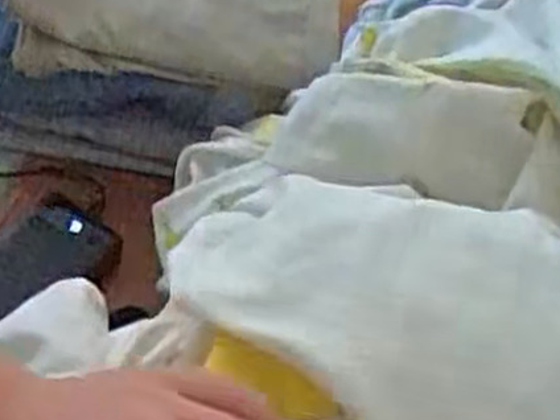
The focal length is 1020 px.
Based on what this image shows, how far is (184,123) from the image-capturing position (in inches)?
30.63

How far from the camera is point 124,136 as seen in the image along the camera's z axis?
0.797 meters

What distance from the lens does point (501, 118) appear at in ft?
1.945

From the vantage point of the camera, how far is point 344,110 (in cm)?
63.3

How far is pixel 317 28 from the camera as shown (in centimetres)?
78.1

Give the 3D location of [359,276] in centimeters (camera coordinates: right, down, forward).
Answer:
(3.3, 2.8, 45.0)

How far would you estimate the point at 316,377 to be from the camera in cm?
42.5

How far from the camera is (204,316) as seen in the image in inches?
17.32

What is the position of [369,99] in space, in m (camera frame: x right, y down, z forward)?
(0.053, -0.067, 0.626)

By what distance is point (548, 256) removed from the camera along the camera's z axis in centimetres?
49.2

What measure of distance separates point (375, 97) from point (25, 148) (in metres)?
0.331

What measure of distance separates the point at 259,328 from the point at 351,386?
4.3 cm

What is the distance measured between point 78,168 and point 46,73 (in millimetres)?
94

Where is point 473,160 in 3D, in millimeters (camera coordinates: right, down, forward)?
(110, -30, 607)

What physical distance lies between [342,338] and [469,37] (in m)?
0.272

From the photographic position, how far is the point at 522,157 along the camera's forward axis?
0.597m
